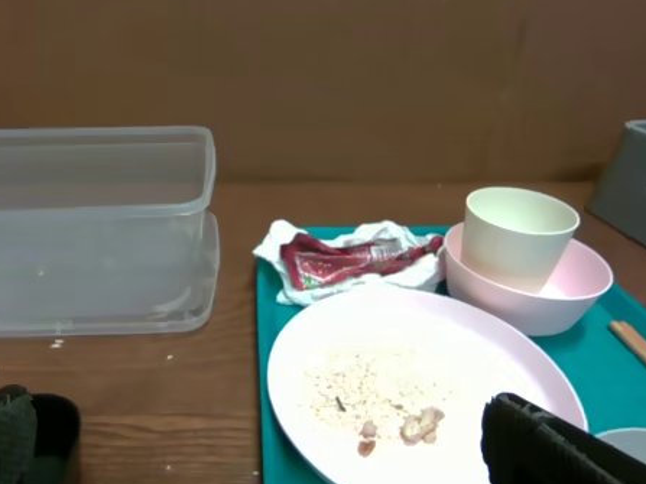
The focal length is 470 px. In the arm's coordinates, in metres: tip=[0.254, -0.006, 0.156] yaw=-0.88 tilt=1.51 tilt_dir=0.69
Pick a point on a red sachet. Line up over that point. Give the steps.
Red sachet: pixel (323, 265)
Where the gripper would land: below the picture
Error right in the picture ~ 0.051 m
Error up in the picture ~ 0.261 m
Picture right, in the arm's axes = (cos(yaw), sin(yaw)) = (cos(-0.88), sin(-0.88)) = (0.637, -0.771)
Picture up, in the arm's axes = (-sin(yaw), cos(yaw)) = (0.771, 0.637)
Move = error right * picture right + error up * picture up = 0.051 * (0.637, -0.771) + 0.261 * (0.771, 0.637) = (0.234, 0.127) m
Target = tip + move = (0.254, -0.006) + (0.234, 0.127) = (0.488, 0.121) m
Distance to move = sqrt(0.234**2 + 0.127**2) = 0.266 m
Lined up to begin with (within 0.02 m)? 0.266 >= 0.02, so no
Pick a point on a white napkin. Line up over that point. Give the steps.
White napkin: pixel (422, 275)
Where the gripper would land: below the picture
Error right in the picture ~ 0.130 m
Error up in the picture ~ 0.251 m
Picture right, in the arm's axes = (cos(yaw), sin(yaw)) = (cos(-0.88), sin(-0.88)) = (0.637, -0.771)
Picture up, in the arm's axes = (-sin(yaw), cos(yaw)) = (0.771, 0.637)
Move = error right * picture right + error up * picture up = 0.130 * (0.637, -0.771) + 0.251 * (0.771, 0.637) = (0.276, 0.060) m
Target = tip + move = (0.254, -0.006) + (0.276, 0.060) = (0.530, 0.054) m
Distance to move = sqrt(0.276**2 + 0.060**2) = 0.282 m
Lined up to begin with (within 0.02 m)? 0.282 >= 0.02, so no
